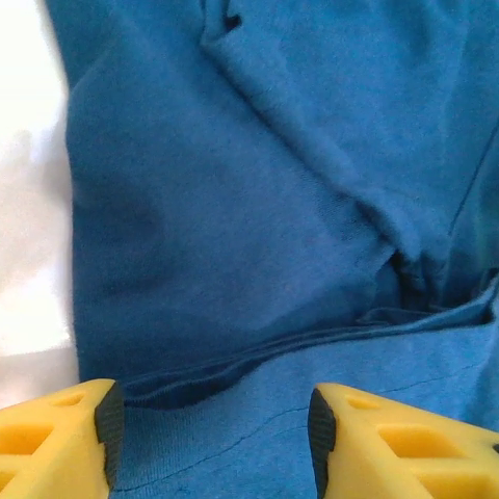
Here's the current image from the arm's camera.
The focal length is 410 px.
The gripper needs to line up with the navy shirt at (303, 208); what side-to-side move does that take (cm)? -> right: 2.9 cm
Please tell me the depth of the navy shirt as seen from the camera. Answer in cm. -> 13.7 cm
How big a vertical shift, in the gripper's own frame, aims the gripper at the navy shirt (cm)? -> up: 2.5 cm
